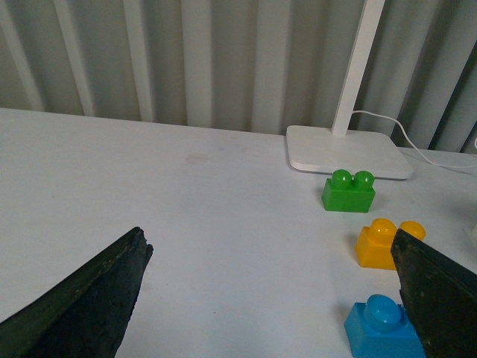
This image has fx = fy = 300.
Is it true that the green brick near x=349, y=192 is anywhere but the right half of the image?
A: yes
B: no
B: no
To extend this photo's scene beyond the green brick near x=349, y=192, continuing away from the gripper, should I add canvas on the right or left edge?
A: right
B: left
A: right
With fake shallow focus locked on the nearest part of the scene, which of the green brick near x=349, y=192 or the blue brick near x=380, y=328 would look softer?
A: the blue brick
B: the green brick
B: the green brick
